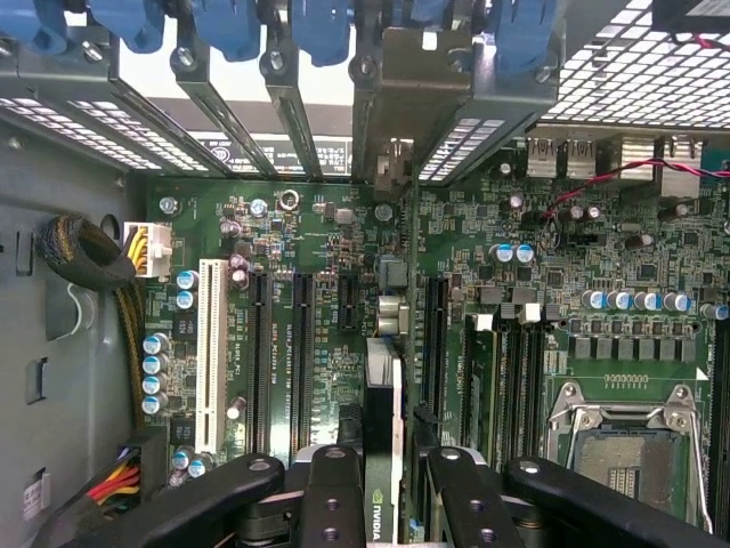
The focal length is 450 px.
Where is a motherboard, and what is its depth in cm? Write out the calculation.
Position in the image: (549, 330)
Endpoints: (145, 358), (716, 336)
Apparent size = √((716 − 145)² + (358 − 336)²) = 571 px
Actual size ≈ 27.2 cm
Depth = focal length × actual size / apparent size = 450 × 27.2 / 571 = 21.4 cm
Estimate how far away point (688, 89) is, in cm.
13.9
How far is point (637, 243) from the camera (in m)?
0.209
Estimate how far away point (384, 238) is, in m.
0.212
